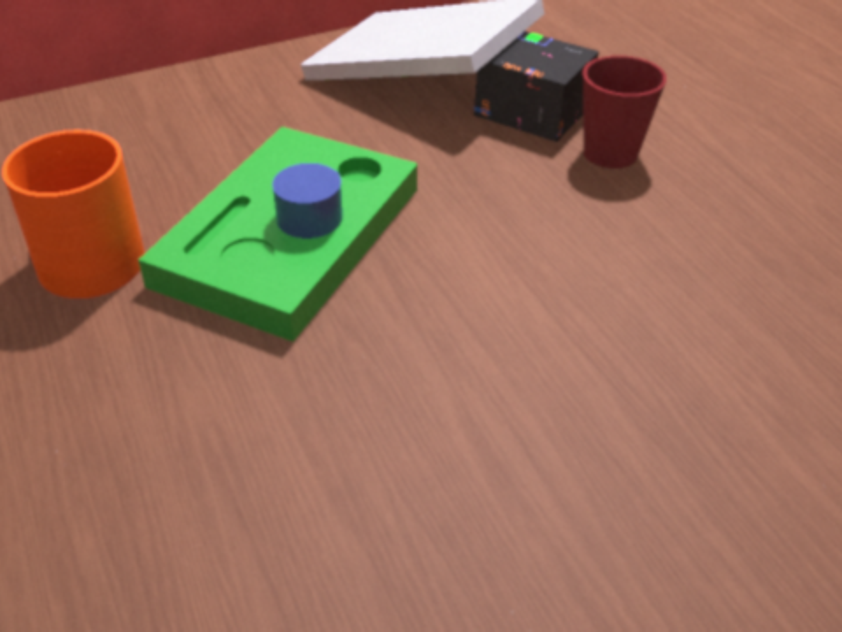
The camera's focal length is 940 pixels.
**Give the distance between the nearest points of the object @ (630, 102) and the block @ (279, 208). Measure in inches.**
6 inches.

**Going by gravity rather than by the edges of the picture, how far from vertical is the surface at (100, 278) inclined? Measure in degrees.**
0 degrees.

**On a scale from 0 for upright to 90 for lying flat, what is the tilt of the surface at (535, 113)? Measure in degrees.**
0 degrees.

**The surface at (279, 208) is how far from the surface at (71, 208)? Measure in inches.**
6 inches.

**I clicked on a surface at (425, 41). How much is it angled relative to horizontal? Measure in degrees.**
18 degrees.

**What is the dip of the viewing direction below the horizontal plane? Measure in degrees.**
43 degrees.

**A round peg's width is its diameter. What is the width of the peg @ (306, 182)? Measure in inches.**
2 inches.

